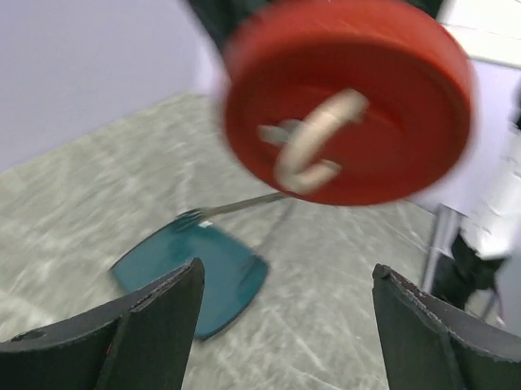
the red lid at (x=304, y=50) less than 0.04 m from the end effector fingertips No.
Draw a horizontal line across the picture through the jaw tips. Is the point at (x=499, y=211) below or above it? Above.
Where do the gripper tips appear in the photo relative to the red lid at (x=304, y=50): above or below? Below.
